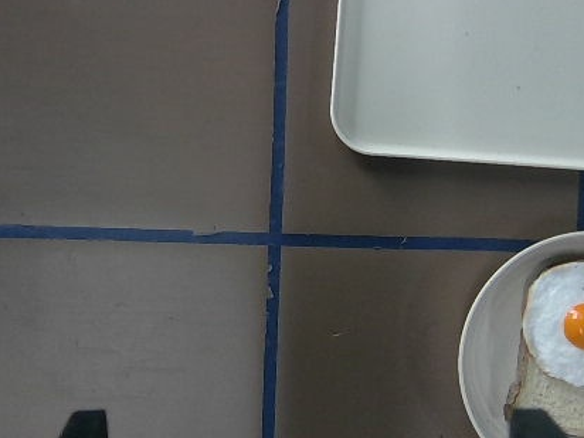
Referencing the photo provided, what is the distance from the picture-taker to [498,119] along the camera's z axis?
1.692 ft

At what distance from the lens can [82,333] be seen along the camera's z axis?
0.509 m

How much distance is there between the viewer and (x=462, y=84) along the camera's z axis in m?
0.512

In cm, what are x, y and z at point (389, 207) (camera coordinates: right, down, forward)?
(7.5, -0.9, 51.7)

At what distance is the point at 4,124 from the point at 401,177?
311 mm

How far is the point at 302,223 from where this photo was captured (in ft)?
1.686

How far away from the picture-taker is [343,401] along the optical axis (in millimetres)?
525

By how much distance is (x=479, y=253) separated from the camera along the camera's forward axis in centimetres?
52.4

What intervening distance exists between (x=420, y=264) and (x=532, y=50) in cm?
18.7

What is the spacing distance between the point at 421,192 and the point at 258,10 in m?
0.190

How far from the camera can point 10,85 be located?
1.616 feet

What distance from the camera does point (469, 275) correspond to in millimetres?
525

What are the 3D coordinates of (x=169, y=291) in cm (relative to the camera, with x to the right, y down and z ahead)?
(-9.6, 5.7, 51.1)

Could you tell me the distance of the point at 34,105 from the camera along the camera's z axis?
495 mm

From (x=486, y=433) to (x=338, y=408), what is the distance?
0.112 m

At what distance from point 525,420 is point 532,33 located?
0.436 metres

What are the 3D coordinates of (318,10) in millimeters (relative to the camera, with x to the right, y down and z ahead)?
(20, -161, 503)

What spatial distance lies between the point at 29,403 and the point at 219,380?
0.492 ft
